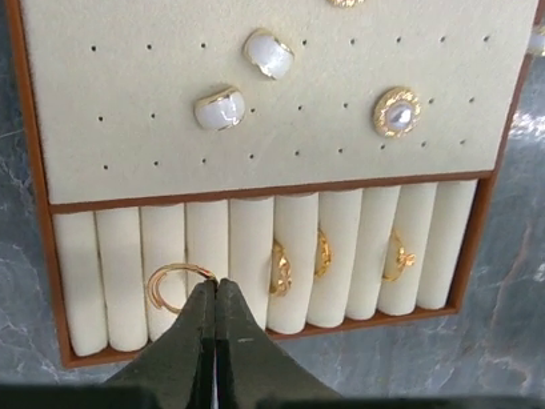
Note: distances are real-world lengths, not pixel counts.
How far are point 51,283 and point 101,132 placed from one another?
52 mm

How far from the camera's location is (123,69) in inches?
5.42

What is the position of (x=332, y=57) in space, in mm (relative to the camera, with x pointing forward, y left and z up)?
(155, -17, 42)

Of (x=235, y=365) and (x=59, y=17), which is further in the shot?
(x=59, y=17)

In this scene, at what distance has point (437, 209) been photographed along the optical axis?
19.4cm

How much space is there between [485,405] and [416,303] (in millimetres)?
186

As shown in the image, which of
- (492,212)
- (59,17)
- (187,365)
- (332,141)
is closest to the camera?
(187,365)

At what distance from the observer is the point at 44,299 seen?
184mm

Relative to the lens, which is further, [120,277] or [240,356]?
[120,277]

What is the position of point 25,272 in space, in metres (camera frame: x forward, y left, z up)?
(0.177, 0.088, -0.024)

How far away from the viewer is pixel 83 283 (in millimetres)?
163

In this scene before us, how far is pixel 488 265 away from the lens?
0.246 meters

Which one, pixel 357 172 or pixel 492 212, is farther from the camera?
pixel 492 212

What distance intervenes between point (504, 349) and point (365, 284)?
4.87 inches

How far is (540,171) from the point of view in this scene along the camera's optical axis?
0.230 m

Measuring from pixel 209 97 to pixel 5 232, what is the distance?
0.085m

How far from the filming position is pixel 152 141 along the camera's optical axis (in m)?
0.148

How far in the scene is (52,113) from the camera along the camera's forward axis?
0.137 metres

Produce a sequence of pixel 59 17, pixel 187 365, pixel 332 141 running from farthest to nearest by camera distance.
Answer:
1. pixel 332 141
2. pixel 59 17
3. pixel 187 365

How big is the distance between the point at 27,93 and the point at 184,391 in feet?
0.312

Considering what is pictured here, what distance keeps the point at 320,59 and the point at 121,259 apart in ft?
0.283

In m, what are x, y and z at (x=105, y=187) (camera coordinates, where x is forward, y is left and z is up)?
(0.150, 0.049, 0.005)

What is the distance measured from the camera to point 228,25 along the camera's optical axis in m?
0.141
